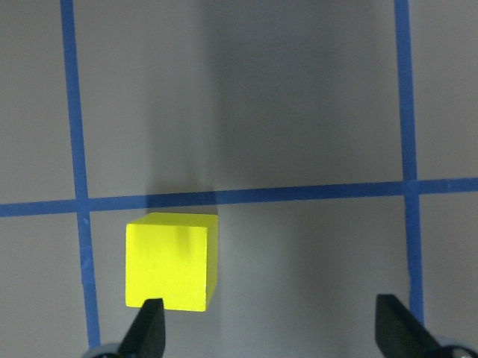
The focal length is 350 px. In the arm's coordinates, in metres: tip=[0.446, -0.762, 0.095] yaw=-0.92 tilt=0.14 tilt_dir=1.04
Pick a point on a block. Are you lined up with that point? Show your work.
Block: at (172, 247)
Where the gripper would land: (266, 261)
Offset right in the image ≈ -0.055 m
Offset up in the image ≈ 0.020 m
Image right, in the arm's axes = (cos(yaw), sin(yaw)) = (cos(-0.92), sin(-0.92)) = (0.606, -0.796)
Image up, in the arm's axes = (-sin(yaw), cos(yaw)) = (0.796, 0.606)
Move = offset right × image right + offset up × image up = -0.055 × (0.606, -0.796) + 0.020 × (0.796, 0.606) = (-0.017, 0.056) m
New position = tip + move = (0.446, -0.762) + (-0.017, 0.056) = (0.429, -0.706) m
Length of the move = √((-0.017)² + 0.056²) = 0.059 m
Lined up (within 0.02 m)? 0.059 ≥ 0.02, so no
